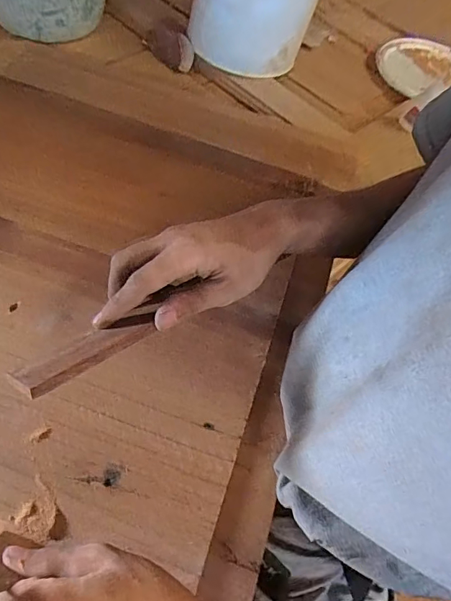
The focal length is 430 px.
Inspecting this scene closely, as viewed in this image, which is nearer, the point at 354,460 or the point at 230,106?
the point at 354,460

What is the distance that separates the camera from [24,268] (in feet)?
1.297

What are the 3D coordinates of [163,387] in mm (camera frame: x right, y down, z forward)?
(-56, 75, 362)

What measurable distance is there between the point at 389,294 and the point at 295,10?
1.731 feet

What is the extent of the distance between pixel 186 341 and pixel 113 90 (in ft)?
1.316

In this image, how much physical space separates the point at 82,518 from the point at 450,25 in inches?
48.66

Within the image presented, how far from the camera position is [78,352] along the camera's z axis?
0.278 m

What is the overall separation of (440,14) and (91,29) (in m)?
0.806

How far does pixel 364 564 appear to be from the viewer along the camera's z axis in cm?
33.5

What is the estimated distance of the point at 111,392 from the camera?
13.66 inches

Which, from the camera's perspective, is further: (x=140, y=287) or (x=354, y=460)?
(x=140, y=287)

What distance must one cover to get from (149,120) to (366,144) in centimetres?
29.3

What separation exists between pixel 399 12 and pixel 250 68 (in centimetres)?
57.8

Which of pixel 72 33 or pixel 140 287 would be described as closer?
pixel 140 287

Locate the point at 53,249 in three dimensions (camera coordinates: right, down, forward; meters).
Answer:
(-0.173, -0.049, 0.416)

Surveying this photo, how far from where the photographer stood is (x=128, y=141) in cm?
53.7

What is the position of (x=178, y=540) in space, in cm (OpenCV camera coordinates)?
(-3.5, 17.3, 29.6)

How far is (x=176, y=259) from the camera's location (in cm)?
30.5

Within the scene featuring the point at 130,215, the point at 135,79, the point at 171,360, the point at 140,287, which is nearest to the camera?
the point at 140,287

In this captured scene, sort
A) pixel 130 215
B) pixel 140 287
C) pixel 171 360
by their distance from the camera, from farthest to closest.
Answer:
pixel 130 215 > pixel 171 360 > pixel 140 287

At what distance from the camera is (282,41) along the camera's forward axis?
2.211 ft

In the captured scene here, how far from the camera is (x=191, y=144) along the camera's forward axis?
0.564 meters

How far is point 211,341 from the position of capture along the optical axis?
1.307 feet
